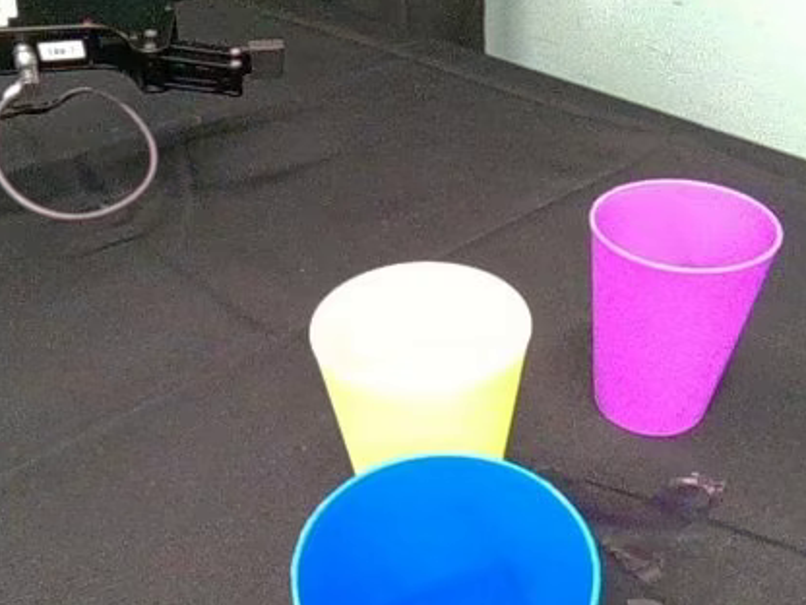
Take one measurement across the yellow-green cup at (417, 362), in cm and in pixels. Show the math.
Real size ≈ 5.4 cm
Opposite edges: (323, 372), (523, 353)
Size in pixels = √((523 − 323)² + (372 − 353)²) = 201 px
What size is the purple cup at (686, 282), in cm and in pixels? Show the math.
Real size ≈ 9.3 cm
Opposite edges: (686, 181), (686, 429)
Size in pixels = 429 − 181 = 248 px
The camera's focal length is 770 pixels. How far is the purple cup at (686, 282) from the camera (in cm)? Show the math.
Distance from the camera = focal length × real size ÷ size in pixels = 770 × 9.3 ÷ 248 = 28.9 cm
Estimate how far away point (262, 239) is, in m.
0.425
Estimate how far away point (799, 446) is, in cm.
28.9
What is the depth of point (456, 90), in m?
0.589
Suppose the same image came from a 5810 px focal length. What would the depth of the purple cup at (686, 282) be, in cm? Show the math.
Distance from the camera = focal length × real size ÷ size in pixels = 5810 × 9.3 ÷ 248 = 217.9 cm
